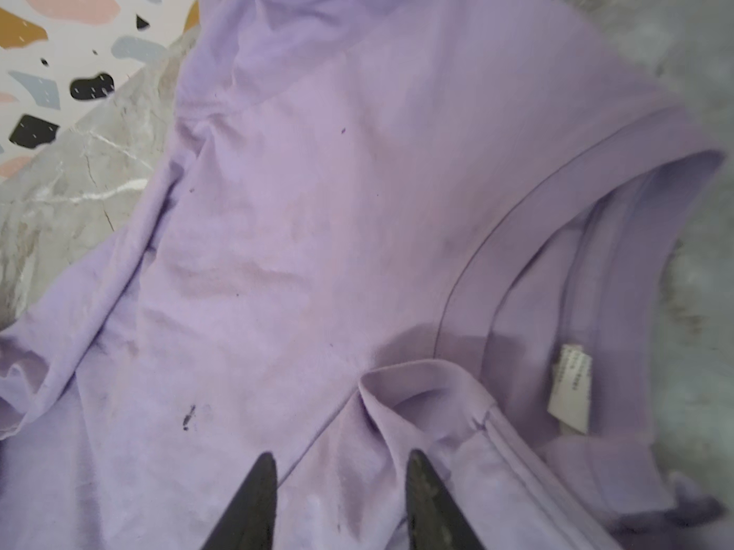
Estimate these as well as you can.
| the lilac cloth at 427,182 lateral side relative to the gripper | right |
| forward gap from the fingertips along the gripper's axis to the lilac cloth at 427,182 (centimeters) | 11 |
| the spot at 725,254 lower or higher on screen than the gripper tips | higher |
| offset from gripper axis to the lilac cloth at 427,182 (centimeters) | right 5, up 4 |
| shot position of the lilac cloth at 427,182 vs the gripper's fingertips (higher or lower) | higher |
